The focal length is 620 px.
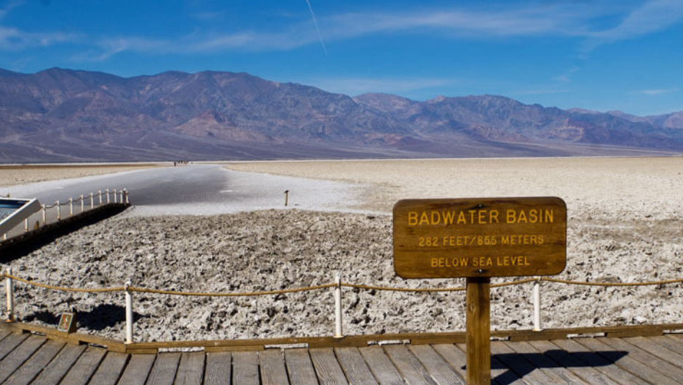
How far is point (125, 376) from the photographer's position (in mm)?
5620

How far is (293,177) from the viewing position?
180 feet

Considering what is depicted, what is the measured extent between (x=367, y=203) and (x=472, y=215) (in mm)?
25041

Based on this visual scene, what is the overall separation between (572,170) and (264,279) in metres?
61.2

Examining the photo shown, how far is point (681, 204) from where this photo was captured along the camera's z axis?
2776 cm

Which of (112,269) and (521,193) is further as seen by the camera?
(521,193)

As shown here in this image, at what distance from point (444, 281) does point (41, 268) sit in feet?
33.3

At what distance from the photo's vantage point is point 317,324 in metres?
11.4

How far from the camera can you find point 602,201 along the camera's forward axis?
96.0 ft

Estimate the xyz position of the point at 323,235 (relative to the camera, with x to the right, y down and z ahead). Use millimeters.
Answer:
(-561, 1327, 19178)

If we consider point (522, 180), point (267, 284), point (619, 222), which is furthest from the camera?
point (522, 180)

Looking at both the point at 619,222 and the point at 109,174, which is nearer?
the point at 619,222

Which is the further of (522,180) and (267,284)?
(522,180)

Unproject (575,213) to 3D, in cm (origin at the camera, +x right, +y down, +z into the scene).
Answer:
(931, 84, 2473)

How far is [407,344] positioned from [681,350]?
9.20 ft

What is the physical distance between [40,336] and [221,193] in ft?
97.7

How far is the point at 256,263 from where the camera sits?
51.3ft

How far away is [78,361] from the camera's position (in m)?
6.07

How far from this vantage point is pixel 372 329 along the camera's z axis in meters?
11.2

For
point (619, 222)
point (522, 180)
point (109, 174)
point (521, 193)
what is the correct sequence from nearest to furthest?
point (619, 222) < point (521, 193) < point (522, 180) < point (109, 174)

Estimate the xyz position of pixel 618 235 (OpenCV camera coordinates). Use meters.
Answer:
(8.58, 1.35, 19.21)

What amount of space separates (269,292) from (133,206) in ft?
81.5

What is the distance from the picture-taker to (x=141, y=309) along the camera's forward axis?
12460mm
